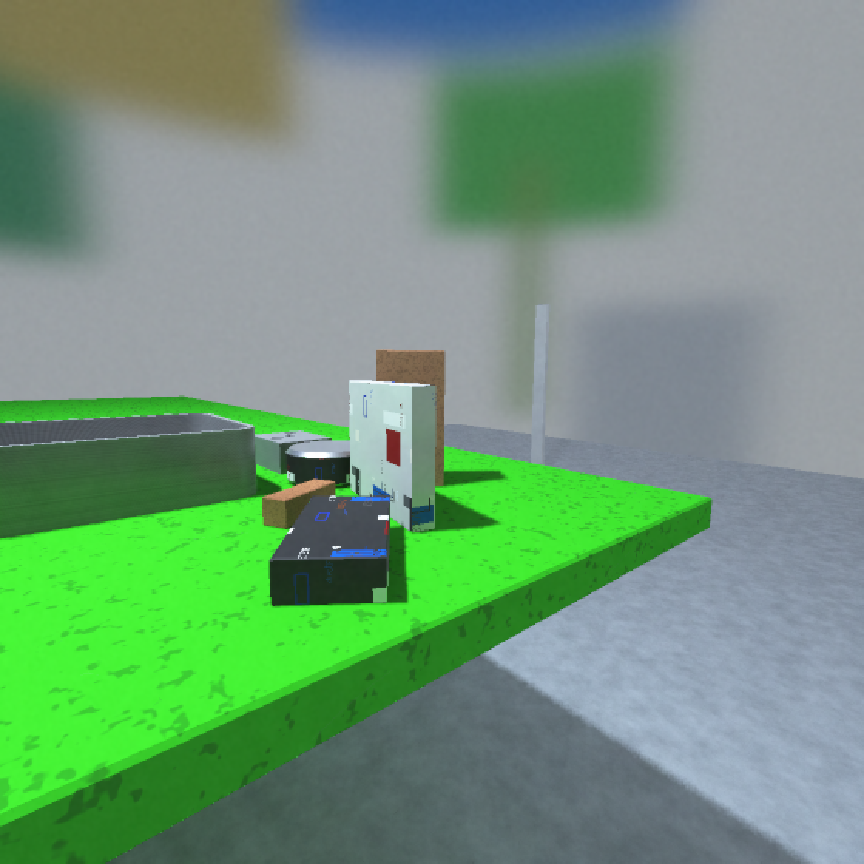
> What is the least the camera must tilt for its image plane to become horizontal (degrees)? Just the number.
82
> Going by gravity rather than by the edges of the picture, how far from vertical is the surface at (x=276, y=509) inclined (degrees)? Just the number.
0
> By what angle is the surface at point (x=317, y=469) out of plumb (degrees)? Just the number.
0
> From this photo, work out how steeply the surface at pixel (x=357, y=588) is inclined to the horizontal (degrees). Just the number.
90
